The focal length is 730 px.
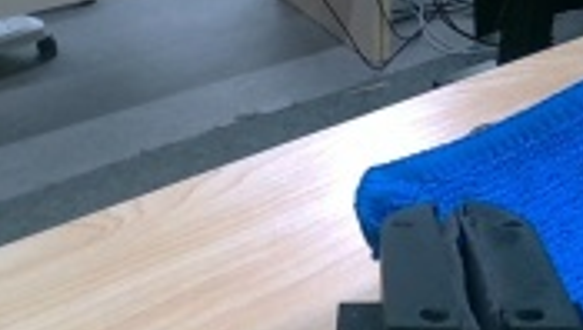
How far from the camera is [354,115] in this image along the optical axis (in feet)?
5.398

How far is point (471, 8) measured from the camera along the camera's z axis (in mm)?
2002

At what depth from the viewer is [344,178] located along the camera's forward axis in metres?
0.477

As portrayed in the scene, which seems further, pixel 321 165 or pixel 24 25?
pixel 24 25

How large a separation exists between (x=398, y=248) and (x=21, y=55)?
202.2 cm

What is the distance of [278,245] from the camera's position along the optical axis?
42.9 centimetres

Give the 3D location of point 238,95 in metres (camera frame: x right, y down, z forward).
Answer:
(-0.119, -0.162, 1.752)

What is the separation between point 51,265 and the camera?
1.413 ft

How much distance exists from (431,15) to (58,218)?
1.155 meters

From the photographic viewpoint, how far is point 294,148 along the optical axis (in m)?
0.510

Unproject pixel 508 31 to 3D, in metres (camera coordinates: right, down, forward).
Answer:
(0.498, -0.305, 1.637)

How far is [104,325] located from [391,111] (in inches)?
10.27

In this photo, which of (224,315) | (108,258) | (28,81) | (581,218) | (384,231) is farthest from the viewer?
(28,81)

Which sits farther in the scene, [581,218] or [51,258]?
[51,258]

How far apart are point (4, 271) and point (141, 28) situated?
5.642 feet

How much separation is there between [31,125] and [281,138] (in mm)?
563

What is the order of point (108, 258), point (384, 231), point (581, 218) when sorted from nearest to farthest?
point (384, 231)
point (581, 218)
point (108, 258)

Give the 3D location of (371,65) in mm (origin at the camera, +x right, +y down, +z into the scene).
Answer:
(206, -250, 1840)

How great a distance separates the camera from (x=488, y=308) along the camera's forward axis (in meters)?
0.081

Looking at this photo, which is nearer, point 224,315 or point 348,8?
point 224,315

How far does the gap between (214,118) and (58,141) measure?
1.102ft

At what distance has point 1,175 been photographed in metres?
1.550

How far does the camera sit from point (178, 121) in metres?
1.673
